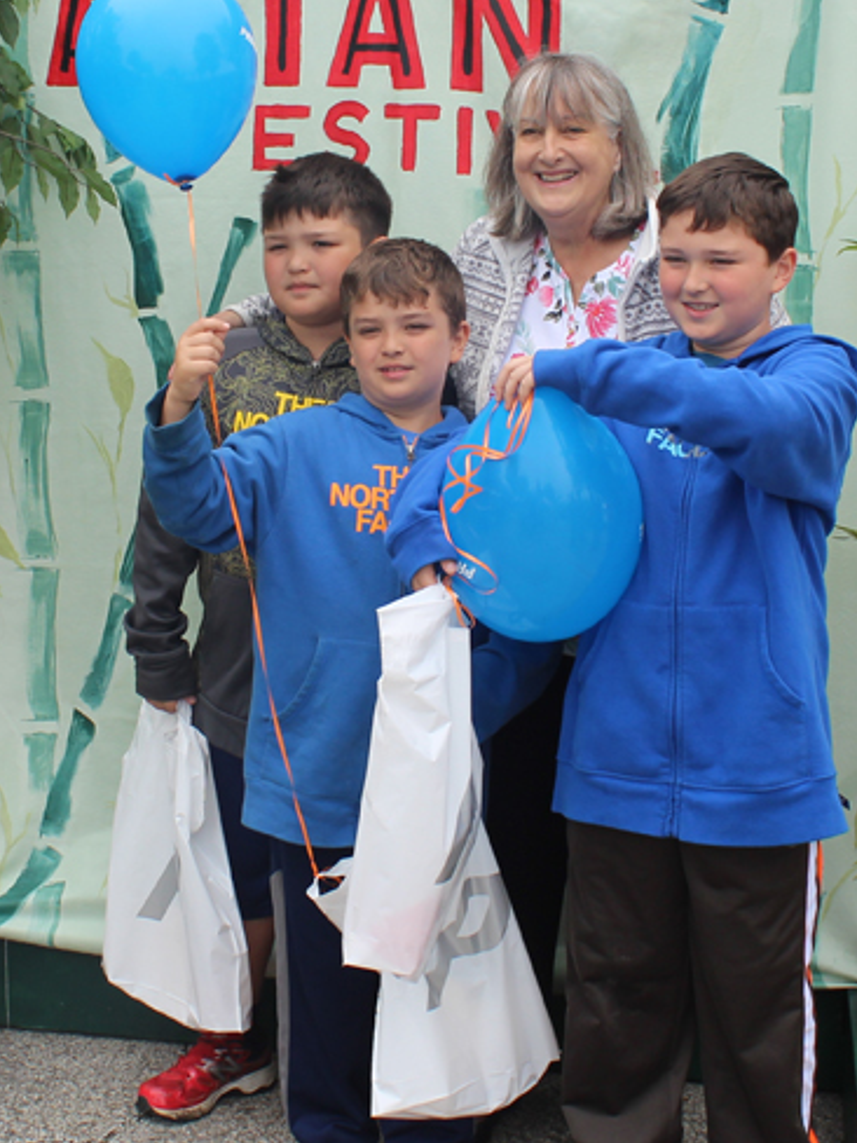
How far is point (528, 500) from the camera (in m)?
2.000
